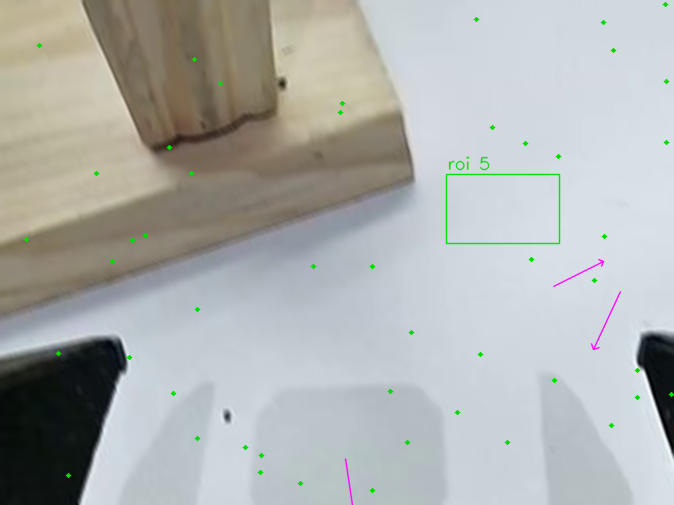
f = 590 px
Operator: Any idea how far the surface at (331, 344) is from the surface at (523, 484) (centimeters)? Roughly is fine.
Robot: 6 centimeters
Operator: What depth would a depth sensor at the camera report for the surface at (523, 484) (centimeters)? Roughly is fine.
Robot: 12 centimeters
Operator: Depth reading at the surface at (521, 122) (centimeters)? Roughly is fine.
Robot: 17 centimeters
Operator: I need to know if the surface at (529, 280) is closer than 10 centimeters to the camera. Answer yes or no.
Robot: no
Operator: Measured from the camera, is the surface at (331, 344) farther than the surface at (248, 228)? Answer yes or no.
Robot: no
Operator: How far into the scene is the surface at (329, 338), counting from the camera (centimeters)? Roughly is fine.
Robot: 15 centimeters
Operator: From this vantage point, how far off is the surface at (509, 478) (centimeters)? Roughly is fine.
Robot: 12 centimeters
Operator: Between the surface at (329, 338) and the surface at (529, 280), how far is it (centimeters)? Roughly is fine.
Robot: 5 centimeters
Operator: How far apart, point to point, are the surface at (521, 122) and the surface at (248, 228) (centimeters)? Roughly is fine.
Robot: 8 centimeters
